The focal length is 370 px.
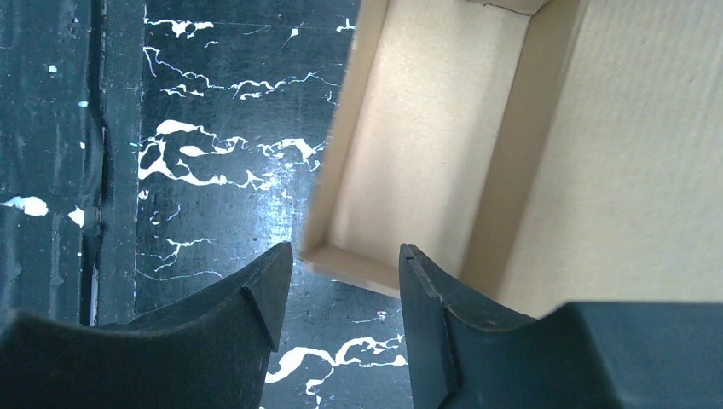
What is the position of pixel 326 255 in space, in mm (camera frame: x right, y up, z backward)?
(-22, -28, -223)

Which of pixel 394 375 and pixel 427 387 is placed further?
pixel 394 375

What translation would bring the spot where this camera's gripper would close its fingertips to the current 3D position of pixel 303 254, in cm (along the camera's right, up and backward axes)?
(-2.5, -0.9, -6.2)

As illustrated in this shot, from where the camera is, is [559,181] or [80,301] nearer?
[559,181]

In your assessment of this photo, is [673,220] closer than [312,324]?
Yes

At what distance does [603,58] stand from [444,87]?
85mm

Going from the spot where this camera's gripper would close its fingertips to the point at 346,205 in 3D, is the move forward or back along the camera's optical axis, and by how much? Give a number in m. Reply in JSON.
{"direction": "forward", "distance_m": 0.085}

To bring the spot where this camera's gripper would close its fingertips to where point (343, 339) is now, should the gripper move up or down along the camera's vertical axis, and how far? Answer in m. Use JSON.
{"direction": "down", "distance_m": 0.067}

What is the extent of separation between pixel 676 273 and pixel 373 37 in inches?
7.94

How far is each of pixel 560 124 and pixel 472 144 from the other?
0.212 ft

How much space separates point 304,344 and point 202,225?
10.1cm

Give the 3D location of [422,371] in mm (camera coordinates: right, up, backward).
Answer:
(15, -42, -94)

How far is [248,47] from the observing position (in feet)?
0.764

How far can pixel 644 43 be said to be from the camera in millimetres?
171

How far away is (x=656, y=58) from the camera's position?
0.172 m

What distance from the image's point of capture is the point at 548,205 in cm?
17.2

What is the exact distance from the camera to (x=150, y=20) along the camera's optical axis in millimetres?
234

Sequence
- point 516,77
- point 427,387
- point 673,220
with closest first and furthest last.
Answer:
point 427,387 < point 673,220 < point 516,77

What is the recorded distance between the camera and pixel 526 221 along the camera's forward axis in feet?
0.573

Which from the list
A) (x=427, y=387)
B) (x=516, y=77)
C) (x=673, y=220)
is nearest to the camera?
(x=427, y=387)

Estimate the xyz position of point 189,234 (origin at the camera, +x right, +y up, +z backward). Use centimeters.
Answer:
(-11.1, -1.7, -23.8)

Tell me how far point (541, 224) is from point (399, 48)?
13.6 centimetres

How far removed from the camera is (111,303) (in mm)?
244

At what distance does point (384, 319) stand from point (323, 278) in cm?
4.7

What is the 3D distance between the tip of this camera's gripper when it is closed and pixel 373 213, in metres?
0.087

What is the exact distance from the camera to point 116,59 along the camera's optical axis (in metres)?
0.240

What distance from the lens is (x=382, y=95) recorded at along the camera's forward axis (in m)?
0.231
